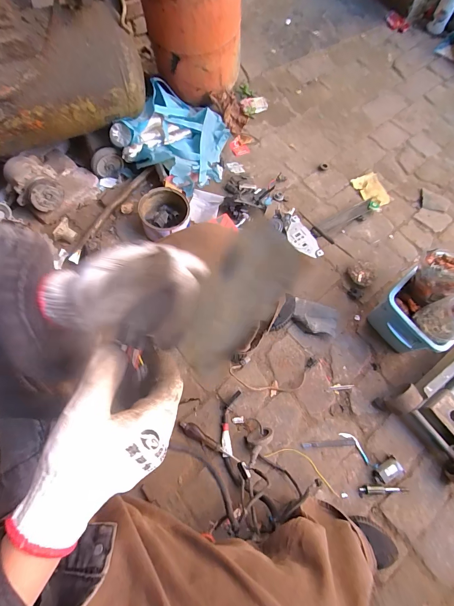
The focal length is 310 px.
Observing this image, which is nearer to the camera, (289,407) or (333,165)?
(289,407)

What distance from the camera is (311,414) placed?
0.840 m

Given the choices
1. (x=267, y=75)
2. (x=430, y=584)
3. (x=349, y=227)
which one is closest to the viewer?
(x=430, y=584)

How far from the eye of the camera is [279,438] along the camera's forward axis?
2.639ft

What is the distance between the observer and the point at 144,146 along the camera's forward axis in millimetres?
985

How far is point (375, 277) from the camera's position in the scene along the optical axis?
974 millimetres

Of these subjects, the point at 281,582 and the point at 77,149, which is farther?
the point at 77,149

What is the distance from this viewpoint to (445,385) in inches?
32.03

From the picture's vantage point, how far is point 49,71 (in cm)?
77.5

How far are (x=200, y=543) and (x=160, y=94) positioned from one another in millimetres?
1236

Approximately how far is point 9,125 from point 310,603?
111.8 cm

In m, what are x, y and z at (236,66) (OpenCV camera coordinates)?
(0.032, -0.825, 1.087)

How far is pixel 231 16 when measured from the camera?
93.1 centimetres

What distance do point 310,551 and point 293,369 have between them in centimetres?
48.1

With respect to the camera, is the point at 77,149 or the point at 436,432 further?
the point at 77,149

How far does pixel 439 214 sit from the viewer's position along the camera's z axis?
1.102 metres

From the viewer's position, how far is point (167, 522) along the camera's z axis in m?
0.415

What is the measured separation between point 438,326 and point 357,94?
1.167 m

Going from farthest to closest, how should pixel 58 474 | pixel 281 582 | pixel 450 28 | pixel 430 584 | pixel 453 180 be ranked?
pixel 450 28 → pixel 453 180 → pixel 430 584 → pixel 281 582 → pixel 58 474

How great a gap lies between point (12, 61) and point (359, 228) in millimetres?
1063

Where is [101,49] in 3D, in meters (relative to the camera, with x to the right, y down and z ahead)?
(-0.331, -0.665, 0.817)

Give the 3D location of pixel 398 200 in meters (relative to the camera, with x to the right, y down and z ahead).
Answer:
(0.622, -0.369, 1.127)

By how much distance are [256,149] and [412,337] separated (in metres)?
0.839
